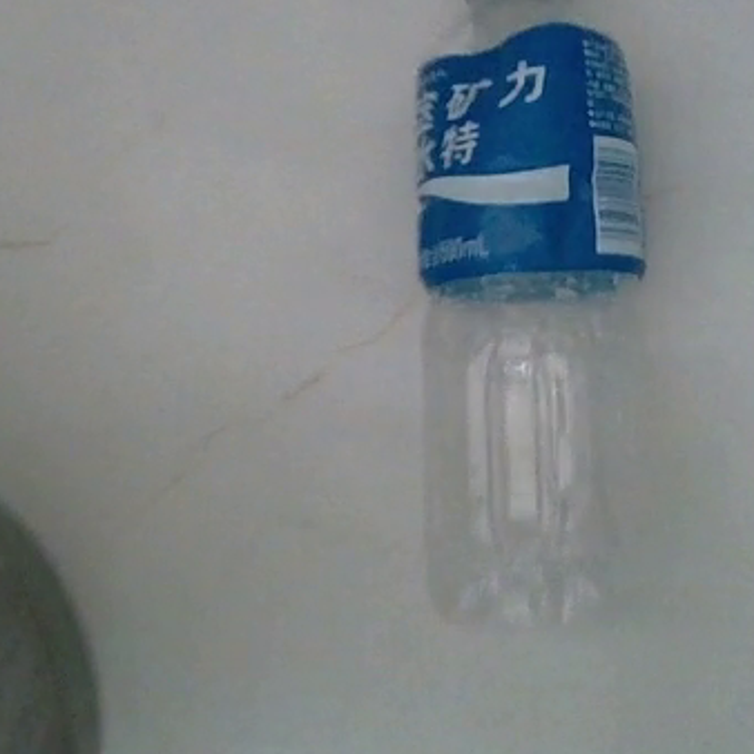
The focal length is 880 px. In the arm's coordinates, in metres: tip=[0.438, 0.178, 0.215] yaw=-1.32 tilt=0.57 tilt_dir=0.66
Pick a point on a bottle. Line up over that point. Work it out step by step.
Bottle: at (525, 331)
Going straight down, the gripper lands at: (530, 488)
Gap right in the image ≈ -0.001 m
Gap up in the image ≈ 0.052 m
Image right, in the arm's axes = (cos(yaw), sin(yaw)) = (cos(-1.32), sin(-1.32)) = (0.248, -0.969)
Image up, in the arm's axes = (-sin(yaw), cos(yaw)) = (0.969, 0.248)
Move = gap right × image right + gap up × image up = -0.001 × (0.248, -0.969) + 0.052 × (0.969, 0.248) = (0.050, 0.014) m
Goal = tip + move = (0.438, 0.178) + (0.050, 0.014) = (0.488, 0.192) m
Distance to move = √(0.050² + 0.014²) = 0.052 m
Lined up before moving (within 0.02 m)? 0.052 ≥ 0.02, so no
